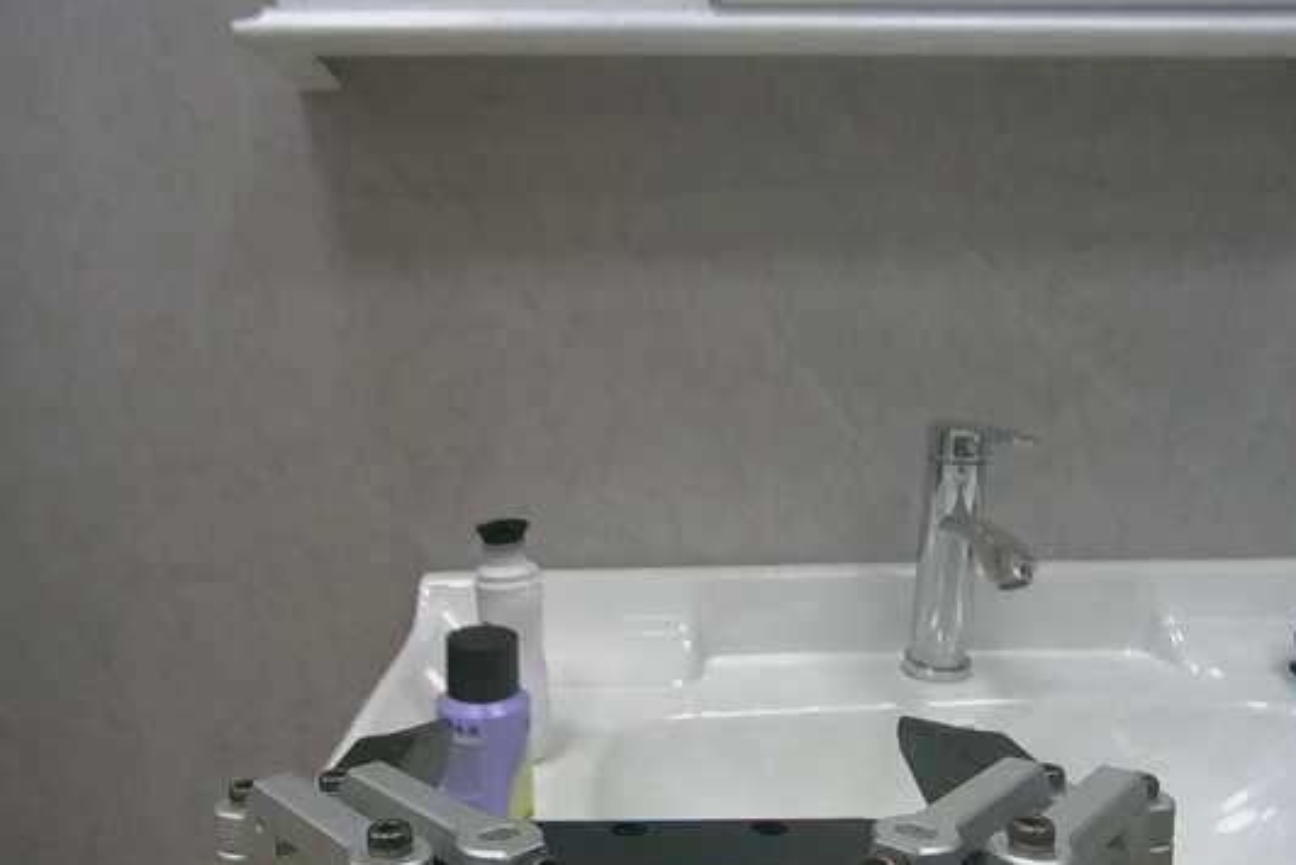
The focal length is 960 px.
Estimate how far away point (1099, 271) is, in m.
0.706
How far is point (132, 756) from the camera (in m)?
0.771
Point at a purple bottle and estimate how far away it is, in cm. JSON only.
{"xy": [486, 705], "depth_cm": 41.6}
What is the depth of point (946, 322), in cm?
71.1
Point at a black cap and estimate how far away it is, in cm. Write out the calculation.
Pixel: (481, 651)
Edge pixels: (482, 624), (482, 702)
Span in the image = 702 - 624 = 78 px
True span ~ 3.5 cm
Distance = focal length * true span / span in the image = 960 * 3.5 / 78 = 43.1 cm
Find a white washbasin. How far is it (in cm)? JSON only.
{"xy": [717, 693], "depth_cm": 68.2}
